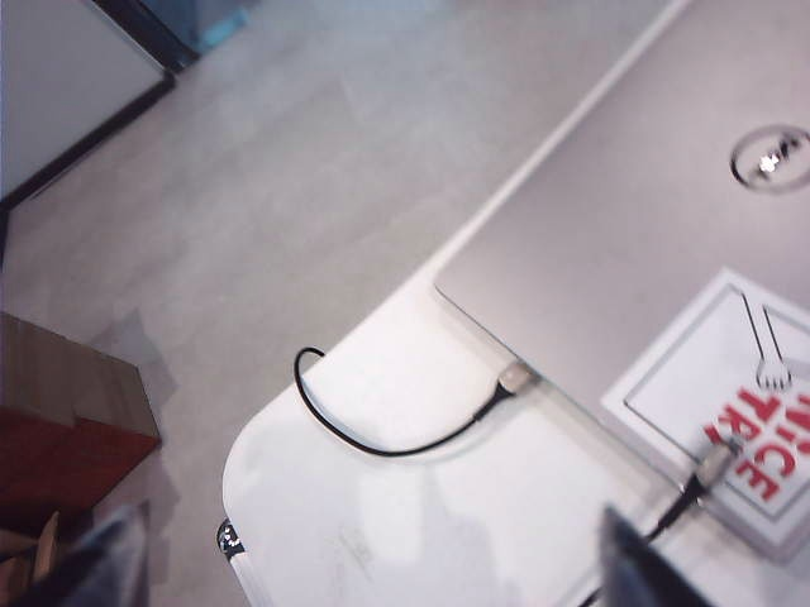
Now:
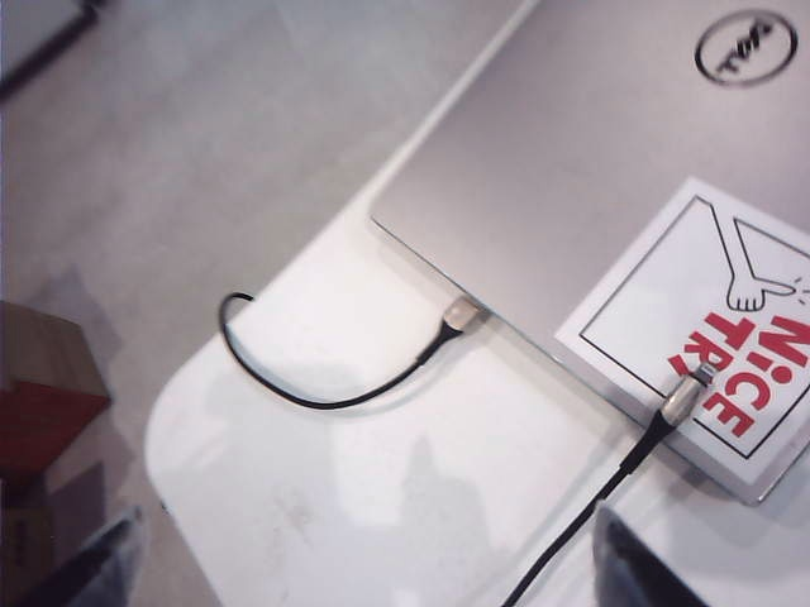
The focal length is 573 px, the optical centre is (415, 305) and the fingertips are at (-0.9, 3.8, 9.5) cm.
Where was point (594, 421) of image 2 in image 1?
[635, 482]
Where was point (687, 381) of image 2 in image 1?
[720, 448]
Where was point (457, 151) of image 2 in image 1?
[516, 233]
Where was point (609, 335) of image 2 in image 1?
[650, 404]
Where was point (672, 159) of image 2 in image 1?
[709, 252]
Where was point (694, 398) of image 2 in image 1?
[725, 464]
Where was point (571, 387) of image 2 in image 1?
[614, 449]
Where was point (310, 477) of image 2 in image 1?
[373, 519]
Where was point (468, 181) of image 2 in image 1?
[526, 260]
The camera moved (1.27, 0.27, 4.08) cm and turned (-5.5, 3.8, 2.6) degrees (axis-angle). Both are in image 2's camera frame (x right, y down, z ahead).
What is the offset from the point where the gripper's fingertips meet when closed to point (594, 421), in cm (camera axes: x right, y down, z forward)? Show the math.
In image 1: (635, 482)
Lens distortion: small, but there's too little parallax to triangulate reliably
Estimated depth ≈ 25.1 cm
Right of the camera = (x - centre x) × depth / focal length = (594 - 415) × 25.1 / 573 = 7.8 cm
Down from the camera = (y - centre y) × depth / focal length = (421 - 305) × 25.1 / 573 = 5.1 cm
From the fingertips = (right, down, depth) - fingertips = (7.8, 5.1, 25.1) - (-0.9, 3.8, 9.5) = (8.7, 1.3, 15.6) cm
Between the fingers? no
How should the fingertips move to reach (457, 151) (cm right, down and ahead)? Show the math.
In image 1: (516, 233)
Lens distortion: small
Corrected for the turn = (516, 233) rotated by (5.5, -3.8, -2.6) degrees = (474, 173)
Shift in y = 173 - 151 = 22 px
Pixels from centre = 173 - 305 = -132 px
Depth = (focal length × move down - pixels from centre × move ahead) / shift = (573 × 0.27 - (-132) × 4.08) / 22 = (154.71 - (-538.56)) / 22 = 693.27 / 22 = 31.5 cm
Right of the camera = (x - centre x) × depth / focal length = (457 - 415) × 31.5 / 573 = 2.3 cm
Down from the camera = (y - centre y) × depth / focal length = (151 - 305) × 31.5 / 573 = -8.5 cm
From the fingertips = (right, down, depth) - fingertips = (2.3, -8.5, 31.5) - (-0.9, 3.8, 9.5) = (3.2, -12.3, 22.0) cm
Between the fingers? no
